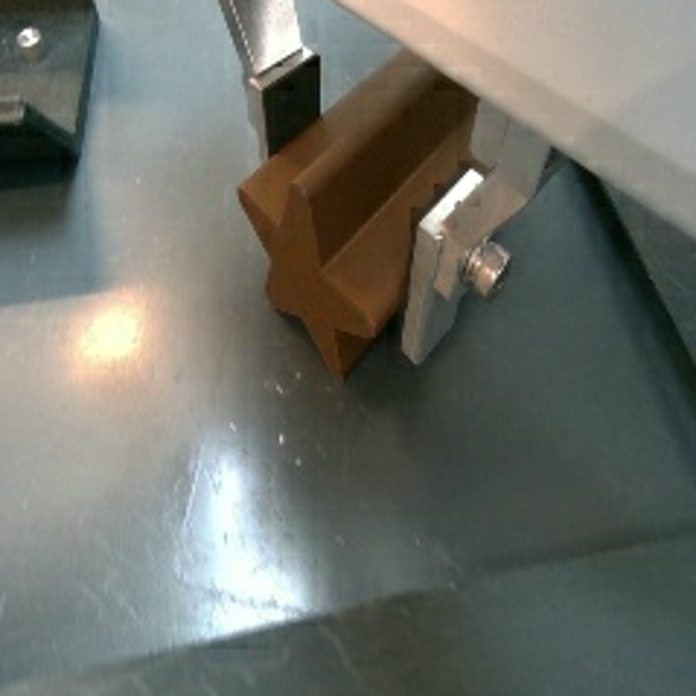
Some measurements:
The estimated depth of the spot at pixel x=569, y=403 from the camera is 14.8 cm.
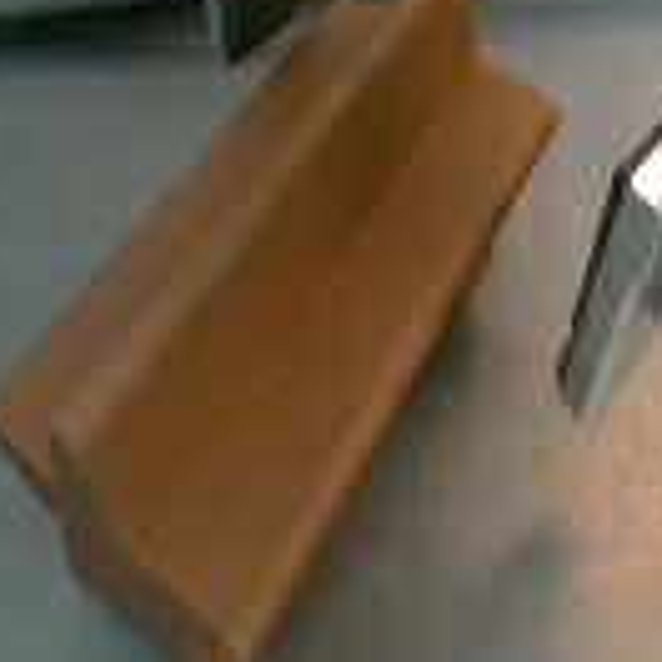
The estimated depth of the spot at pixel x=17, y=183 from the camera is 19.5 cm.
